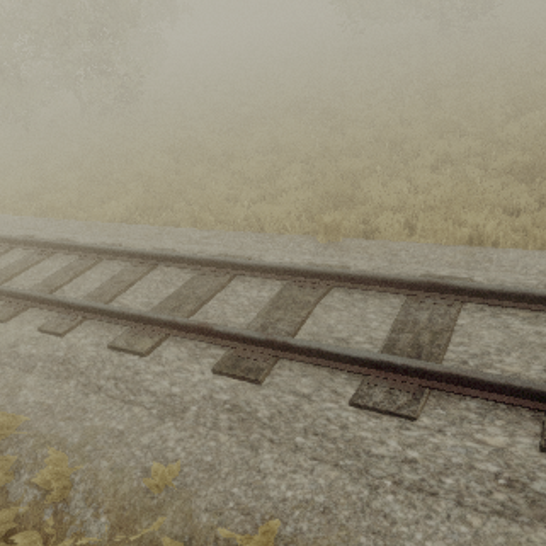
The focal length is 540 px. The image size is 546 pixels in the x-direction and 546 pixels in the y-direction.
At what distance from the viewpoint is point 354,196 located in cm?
1052

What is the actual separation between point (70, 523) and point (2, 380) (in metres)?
2.25

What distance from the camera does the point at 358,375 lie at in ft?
16.8

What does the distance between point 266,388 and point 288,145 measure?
953 cm

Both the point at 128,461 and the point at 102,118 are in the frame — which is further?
the point at 102,118

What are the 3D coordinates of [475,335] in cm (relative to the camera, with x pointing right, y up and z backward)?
(189, -62, -556)

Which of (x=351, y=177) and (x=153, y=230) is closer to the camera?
(x=153, y=230)

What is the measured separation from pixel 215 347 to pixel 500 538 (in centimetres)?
306

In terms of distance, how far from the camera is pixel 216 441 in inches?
184

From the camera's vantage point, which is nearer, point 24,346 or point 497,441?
point 497,441

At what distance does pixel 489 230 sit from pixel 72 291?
596 cm

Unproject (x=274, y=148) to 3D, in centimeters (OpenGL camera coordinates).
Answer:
(-6, 335, -1526)

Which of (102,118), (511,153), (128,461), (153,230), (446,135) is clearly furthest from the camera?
(102,118)

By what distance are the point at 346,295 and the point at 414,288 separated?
74cm

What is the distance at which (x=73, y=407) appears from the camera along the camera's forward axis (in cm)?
523

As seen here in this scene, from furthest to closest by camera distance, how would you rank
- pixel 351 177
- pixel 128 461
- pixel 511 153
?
pixel 351 177 → pixel 511 153 → pixel 128 461

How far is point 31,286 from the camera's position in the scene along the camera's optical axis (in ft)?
25.1

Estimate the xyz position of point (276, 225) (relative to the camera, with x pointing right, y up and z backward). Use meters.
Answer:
(0.00, 0.78, -9.34)

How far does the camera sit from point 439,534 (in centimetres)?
375

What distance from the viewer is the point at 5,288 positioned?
7102mm

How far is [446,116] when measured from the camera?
47.9 ft

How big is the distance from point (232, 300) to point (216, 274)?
67 centimetres

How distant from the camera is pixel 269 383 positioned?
16.8ft
